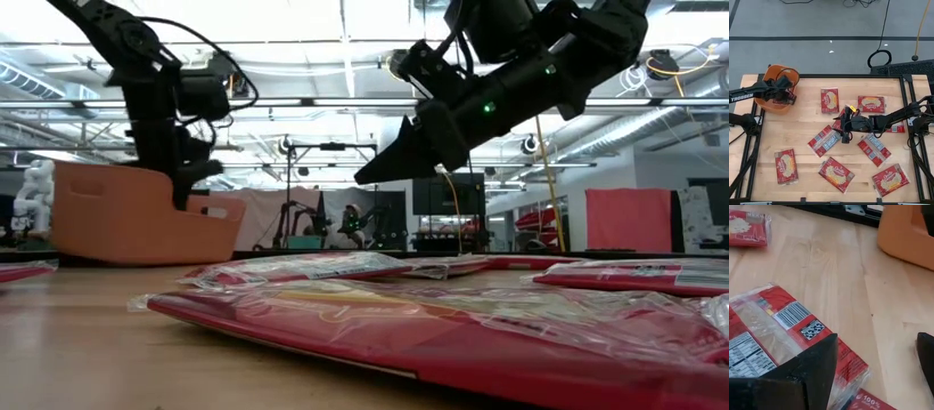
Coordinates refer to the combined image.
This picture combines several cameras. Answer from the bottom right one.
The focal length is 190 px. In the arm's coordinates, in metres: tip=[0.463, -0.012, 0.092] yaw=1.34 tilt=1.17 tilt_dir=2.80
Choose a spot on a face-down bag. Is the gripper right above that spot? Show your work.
Face-down bag: pixel (770, 333)
Spot straight below the gripper: (849, 389)
Offset right in the picture ≈ -0.081 m
Offset up in the picture ≈ 0.046 m
Picture right, in the arm's axes = (cos(yaw), sin(yaw)) = (cos(1.34), sin(1.34)) = (0.229, 0.973)
Picture up, in the arm's axes = (-sin(yaw), cos(yaw)) = (-0.973, 0.229)
Move = offset right × picture right + offset up × picture up = -0.081 × (0.229, 0.973) + 0.046 × (-0.973, 0.229) = (-0.063, -0.068) m
Target = tip + move = (0.463, -0.012) + (-0.063, -0.068) = (0.400, -0.080) m
Distance to move = √((-0.063)² + (-0.068)²) = 0.093 m
Lined up (within 0.02 m)? 0.093 ≥ 0.02, so no
